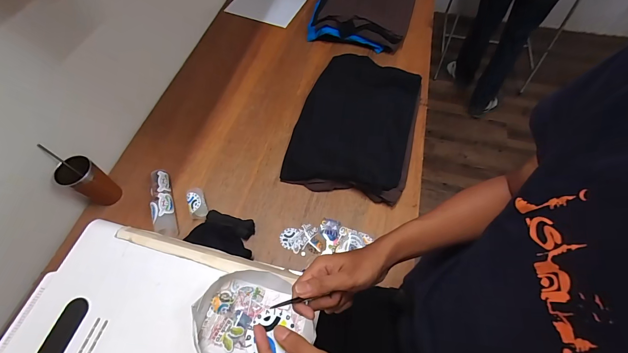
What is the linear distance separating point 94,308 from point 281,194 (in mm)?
467

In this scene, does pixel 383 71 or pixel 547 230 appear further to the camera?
pixel 383 71

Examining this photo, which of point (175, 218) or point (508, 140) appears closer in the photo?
point (175, 218)

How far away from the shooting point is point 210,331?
0.50 meters

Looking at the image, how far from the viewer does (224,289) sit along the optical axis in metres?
0.53

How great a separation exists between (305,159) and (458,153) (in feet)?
4.52

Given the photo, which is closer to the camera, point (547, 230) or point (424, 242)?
point (547, 230)

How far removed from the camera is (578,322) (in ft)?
0.78

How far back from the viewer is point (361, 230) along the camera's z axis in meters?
0.77

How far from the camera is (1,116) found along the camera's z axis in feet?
2.74

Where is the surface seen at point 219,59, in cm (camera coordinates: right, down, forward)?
(-34.7, -43.1, 105.6)

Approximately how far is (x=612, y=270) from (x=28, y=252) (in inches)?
46.36

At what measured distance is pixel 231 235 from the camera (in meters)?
0.73

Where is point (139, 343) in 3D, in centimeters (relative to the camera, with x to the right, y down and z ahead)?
(-30.3, 29.1, 50.1)

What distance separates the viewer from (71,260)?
1.828 ft

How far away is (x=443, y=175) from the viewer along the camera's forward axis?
1756 mm

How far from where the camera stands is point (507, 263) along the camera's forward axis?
320mm

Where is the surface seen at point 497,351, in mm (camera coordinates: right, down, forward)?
(199, 191, 313)

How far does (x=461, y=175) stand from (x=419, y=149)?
3.395 ft

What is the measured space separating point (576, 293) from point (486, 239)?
0.414 feet

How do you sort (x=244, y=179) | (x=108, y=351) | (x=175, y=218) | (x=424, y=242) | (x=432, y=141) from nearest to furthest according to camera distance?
1. (x=424, y=242)
2. (x=108, y=351)
3. (x=175, y=218)
4. (x=244, y=179)
5. (x=432, y=141)

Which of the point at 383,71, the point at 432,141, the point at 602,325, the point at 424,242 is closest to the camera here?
the point at 602,325

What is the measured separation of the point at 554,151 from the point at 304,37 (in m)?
1.06
